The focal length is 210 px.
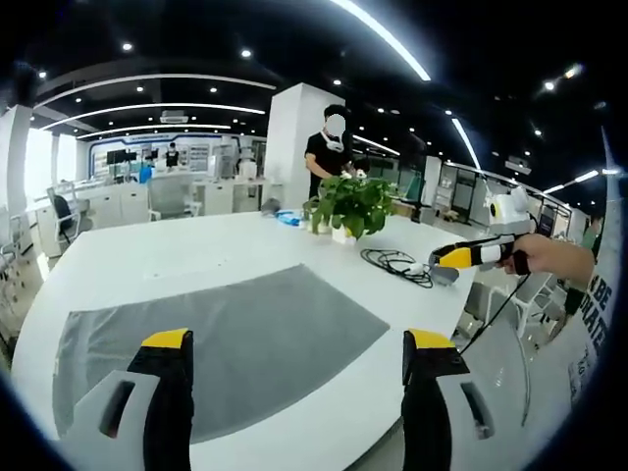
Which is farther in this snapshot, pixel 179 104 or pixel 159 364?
pixel 179 104

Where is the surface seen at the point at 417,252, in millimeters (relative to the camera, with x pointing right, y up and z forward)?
(544, -64, 911)

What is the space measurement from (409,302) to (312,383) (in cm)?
37.6

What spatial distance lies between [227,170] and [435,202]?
5.972 m

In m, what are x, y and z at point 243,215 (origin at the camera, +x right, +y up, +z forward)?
(-0.364, 0.141, 1.178)

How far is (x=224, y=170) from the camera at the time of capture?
130.06 inches

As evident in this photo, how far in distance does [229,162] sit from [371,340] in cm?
366.2

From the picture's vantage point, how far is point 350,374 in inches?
11.70

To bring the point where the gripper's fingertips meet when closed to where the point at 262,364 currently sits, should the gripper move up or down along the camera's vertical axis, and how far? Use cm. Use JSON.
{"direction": "down", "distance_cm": 15.9}

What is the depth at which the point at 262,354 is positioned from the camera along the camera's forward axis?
319mm

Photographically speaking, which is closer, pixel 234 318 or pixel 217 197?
pixel 234 318

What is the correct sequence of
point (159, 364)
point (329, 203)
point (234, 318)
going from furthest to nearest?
1. point (329, 203)
2. point (234, 318)
3. point (159, 364)

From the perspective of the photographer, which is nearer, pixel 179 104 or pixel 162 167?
pixel 162 167

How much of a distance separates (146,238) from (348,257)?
0.838m

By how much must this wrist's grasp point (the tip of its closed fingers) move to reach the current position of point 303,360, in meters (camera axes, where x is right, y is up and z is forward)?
(-0.001, -0.160, 0.195)

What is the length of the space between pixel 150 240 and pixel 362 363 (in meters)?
0.852

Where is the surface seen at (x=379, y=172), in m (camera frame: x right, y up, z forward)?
(1.949, 1.791, 5.104)

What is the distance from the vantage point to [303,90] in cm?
299.5

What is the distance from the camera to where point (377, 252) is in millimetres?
853

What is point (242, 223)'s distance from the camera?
3.352ft

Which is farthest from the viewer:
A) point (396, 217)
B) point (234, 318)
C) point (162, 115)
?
point (162, 115)

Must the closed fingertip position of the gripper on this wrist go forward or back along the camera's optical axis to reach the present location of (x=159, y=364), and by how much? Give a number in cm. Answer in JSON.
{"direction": "back", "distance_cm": 6.2}

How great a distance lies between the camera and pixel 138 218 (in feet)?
6.364

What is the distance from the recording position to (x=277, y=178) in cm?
375.3

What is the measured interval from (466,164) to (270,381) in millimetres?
7086

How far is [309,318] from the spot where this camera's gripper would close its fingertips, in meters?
0.331

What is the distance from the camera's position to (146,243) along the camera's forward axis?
2.121 ft
